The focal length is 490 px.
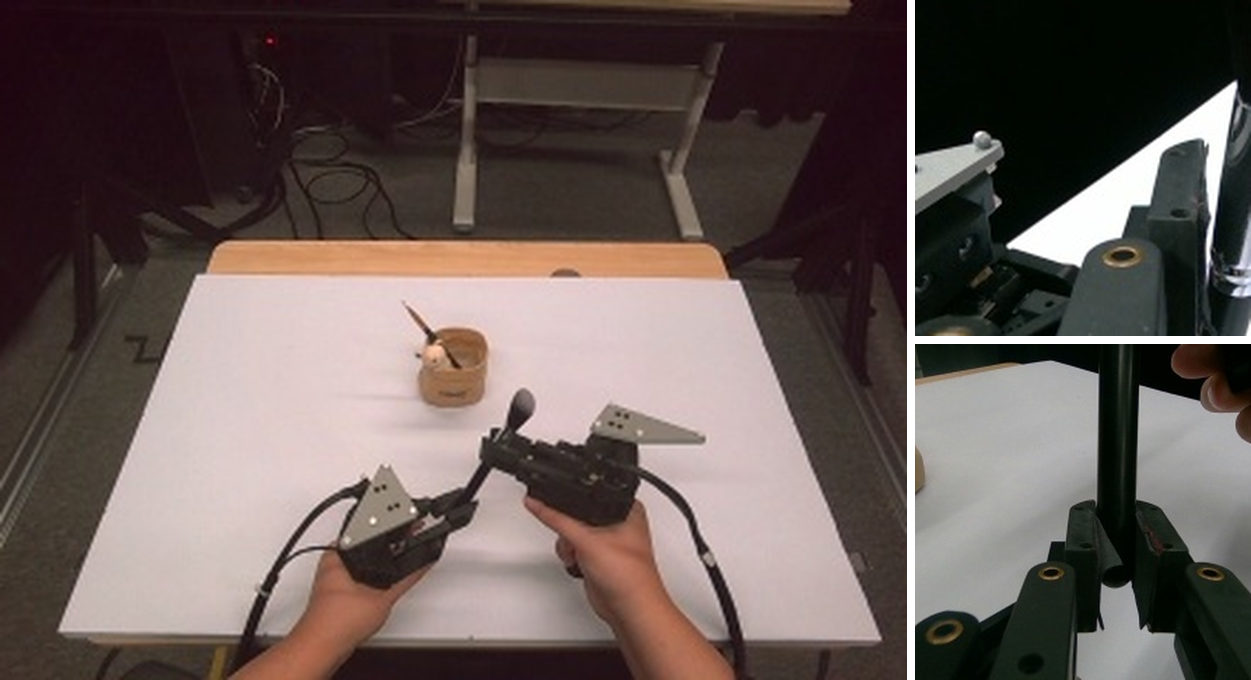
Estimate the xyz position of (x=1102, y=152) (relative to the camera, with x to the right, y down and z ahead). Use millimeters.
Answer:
(43, -31, 987)

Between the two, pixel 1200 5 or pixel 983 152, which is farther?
pixel 1200 5

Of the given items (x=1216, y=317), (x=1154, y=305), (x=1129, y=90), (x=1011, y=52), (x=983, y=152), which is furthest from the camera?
(x=1129, y=90)

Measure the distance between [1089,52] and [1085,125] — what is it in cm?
14.0

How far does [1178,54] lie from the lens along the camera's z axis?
1.00 metres

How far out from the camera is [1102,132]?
98.0 cm

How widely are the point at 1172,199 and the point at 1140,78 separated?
3.038 ft

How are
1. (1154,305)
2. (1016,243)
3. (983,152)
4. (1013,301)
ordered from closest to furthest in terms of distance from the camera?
(1154,305) < (983,152) < (1013,301) < (1016,243)

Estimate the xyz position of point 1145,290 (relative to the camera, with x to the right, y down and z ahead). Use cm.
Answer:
(0.8, 1.6, 6.4)

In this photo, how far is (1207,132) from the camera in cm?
47.3

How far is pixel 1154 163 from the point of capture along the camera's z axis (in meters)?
0.49

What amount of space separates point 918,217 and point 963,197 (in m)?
0.01

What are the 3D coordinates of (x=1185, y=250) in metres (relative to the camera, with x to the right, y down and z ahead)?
(0.016, 0.013, 0.075)

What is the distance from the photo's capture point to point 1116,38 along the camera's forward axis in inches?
37.46

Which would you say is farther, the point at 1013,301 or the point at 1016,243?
the point at 1016,243

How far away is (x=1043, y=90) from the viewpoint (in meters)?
0.93

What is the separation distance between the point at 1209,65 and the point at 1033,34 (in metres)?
0.38

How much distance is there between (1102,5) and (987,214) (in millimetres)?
821

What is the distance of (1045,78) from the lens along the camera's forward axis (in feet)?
3.04

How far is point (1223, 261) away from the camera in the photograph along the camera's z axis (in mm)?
95

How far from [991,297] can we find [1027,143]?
75.9 cm

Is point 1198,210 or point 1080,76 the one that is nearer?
point 1198,210

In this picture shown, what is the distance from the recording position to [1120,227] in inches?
16.32
